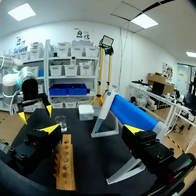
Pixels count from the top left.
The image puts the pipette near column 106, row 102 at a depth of 32.8 cm.
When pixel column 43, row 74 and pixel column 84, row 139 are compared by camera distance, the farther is pixel column 43, row 74.
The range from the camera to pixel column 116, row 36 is 214.1 cm.
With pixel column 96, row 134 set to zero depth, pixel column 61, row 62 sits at 148.3 cm.
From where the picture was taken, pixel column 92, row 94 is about 203.6 cm away.
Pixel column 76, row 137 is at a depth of 43.3 cm.
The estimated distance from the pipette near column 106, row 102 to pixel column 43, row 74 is 178.8 cm.
